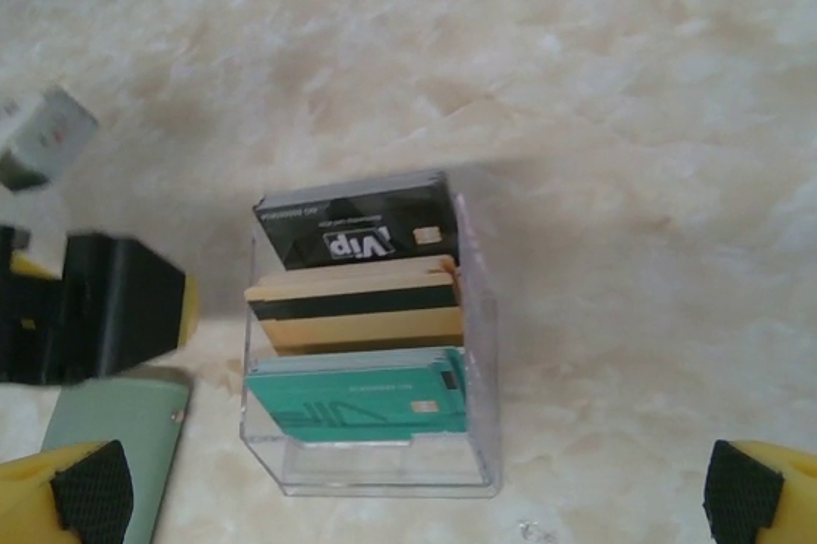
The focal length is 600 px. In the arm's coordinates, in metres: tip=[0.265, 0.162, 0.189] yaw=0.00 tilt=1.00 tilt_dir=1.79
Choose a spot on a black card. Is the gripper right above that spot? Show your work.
Black card: at (361, 234)
Going straight down, the gripper lands at: (555, 537)
Gap right in the picture ≈ -0.064 m
Gap up in the picture ≈ 0.120 m
Picture right, in the arm's axes = (cos(yaw), sin(yaw)) = (cos(0.00), sin(0.00)) = (1.000, 0.000)
Picture up, in the arm's axes = (-sin(yaw), cos(yaw)) = (0.000, 1.000)
Move = gap right · picture right + gap up · picture up = -0.064 · (1.000, 0.000) + 0.120 · (0.000, 1.000) = (-0.064, 0.120) m
Target = tip + move = (0.265, 0.162) + (-0.064, 0.120) = (0.201, 0.282) m
Distance to move = √((-0.064)² + 0.120²) = 0.136 m
Lined up (within 0.02 m)? 0.136 ≥ 0.02, so no
